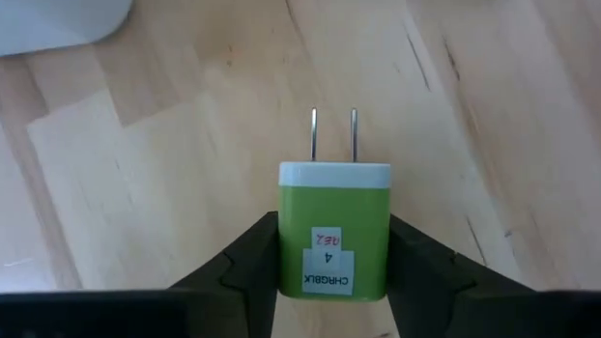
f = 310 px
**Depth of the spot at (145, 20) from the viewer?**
5.5 in

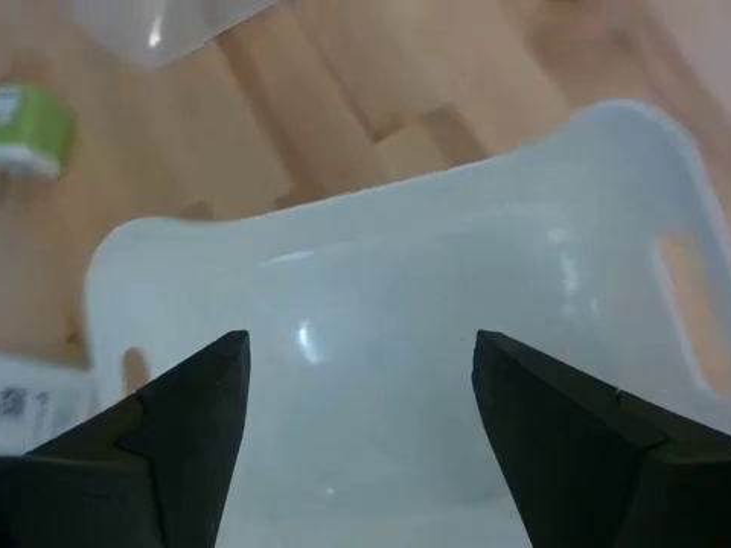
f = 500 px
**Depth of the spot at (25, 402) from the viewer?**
8.7 in

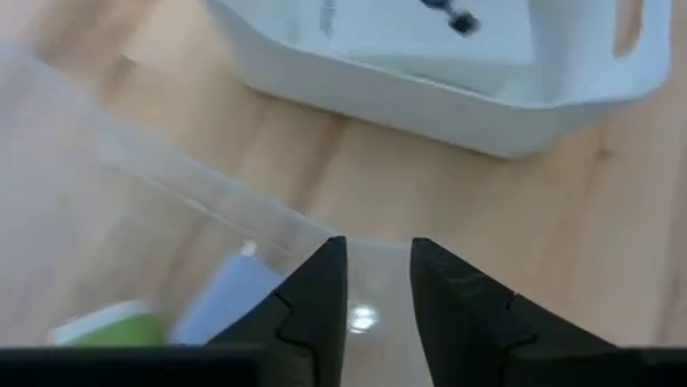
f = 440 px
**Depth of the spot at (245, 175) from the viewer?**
8.8 in

